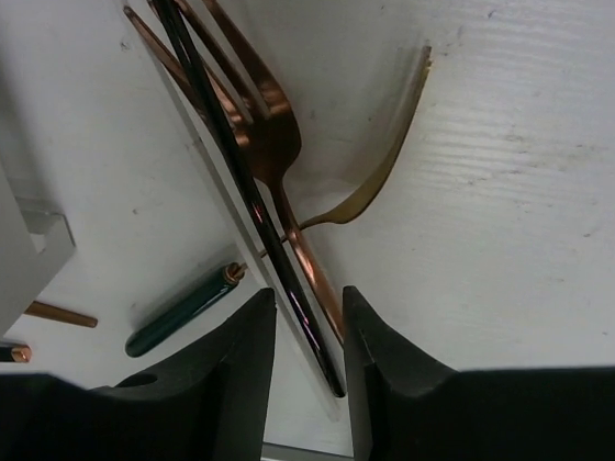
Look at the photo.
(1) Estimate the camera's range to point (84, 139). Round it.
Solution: Roughly 15 cm.
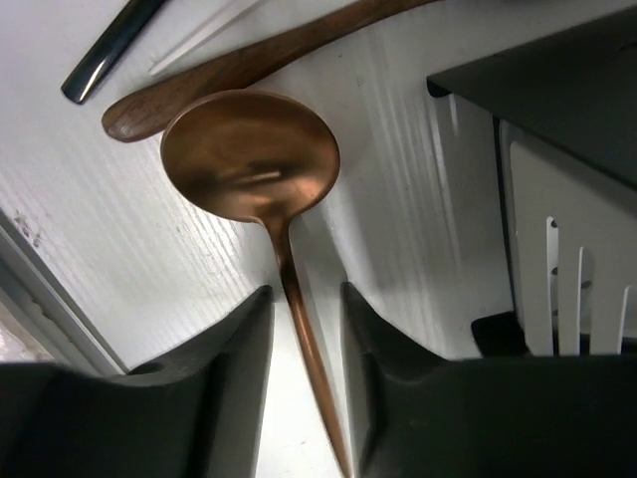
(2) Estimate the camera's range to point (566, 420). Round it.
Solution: Roughly 3 cm.
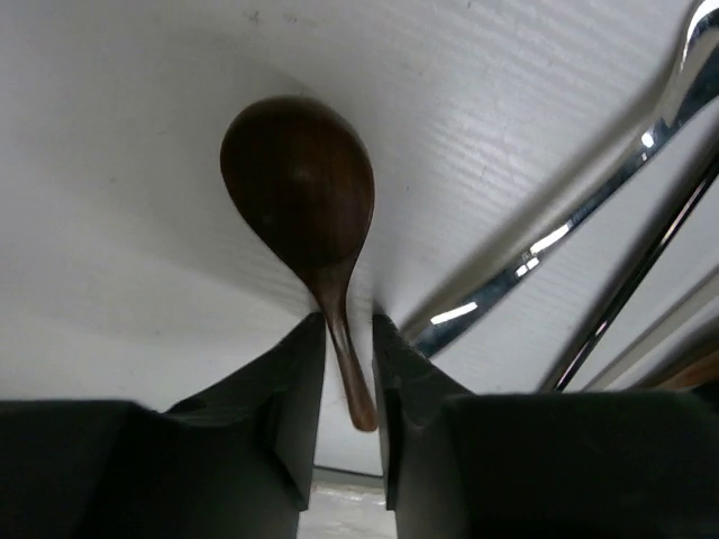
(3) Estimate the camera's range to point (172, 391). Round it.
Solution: Roughly 19 cm.
